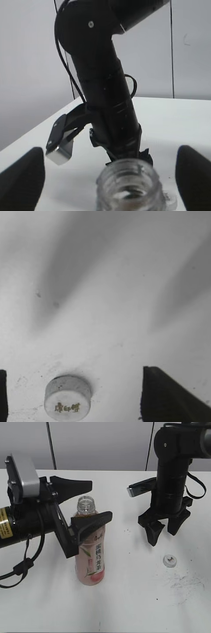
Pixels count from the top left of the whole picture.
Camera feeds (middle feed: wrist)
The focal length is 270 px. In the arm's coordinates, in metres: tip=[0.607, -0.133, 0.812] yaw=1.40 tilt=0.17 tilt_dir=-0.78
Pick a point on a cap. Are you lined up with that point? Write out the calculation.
Cap: at (68, 399)
Spot straight below the gripper: (80, 339)
Offset right in the picture ≈ -0.006 m
Offset up in the picture ≈ -0.036 m
Picture right, in the arm's axes = (cos(yaw), sin(yaw)) = (cos(1.40), sin(1.40)) = (0.170, 0.985)
Picture up, in the arm's axes = (-sin(yaw), cos(yaw)) = (-0.985, 0.170)
Move = offset right * picture right + offset up * picture up = -0.006 * (0.170, 0.985) + (-0.036) * (-0.985, 0.170) = (0.034, -0.012) m
Goal = tip + move = (0.607, -0.133) + (0.034, -0.012) = (0.641, -0.145) m
Distance to move = sqrt(0.034^2 + (-0.012)^2) = 0.036 m
Lined up (within 0.02 m)? 0.036 >= 0.02, so no
